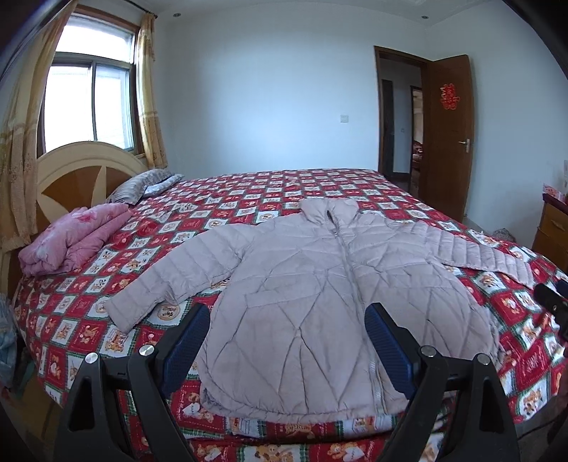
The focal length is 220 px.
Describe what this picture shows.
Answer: A pale quilted coat is spread out with its sleeves extended on a bed with a red patterned cover, in a room with a window and an open door, while black gripper fingers show at the bottom.
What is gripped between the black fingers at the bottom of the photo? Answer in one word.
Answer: Nothing
closer to camera: the spot seen at (x=146, y=185) or point (x=415, y=164)?
Answer: the spot seen at (x=146, y=185)
Okay, point (x=185, y=186) versus point (x=442, y=167): which one's closer to the camera?
Answer: point (x=185, y=186)
What is the depth value of the red patterned cover seen at (x=249, y=199)?
Answer: 3.2 feet
Please report the distance between the lens and the pale pink quilted jacket seen at (x=320, y=281).
Answer: 1.3 feet
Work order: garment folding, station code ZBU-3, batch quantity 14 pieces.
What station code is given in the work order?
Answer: The station code is ZBU-3.
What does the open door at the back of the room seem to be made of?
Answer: Dark brown wood
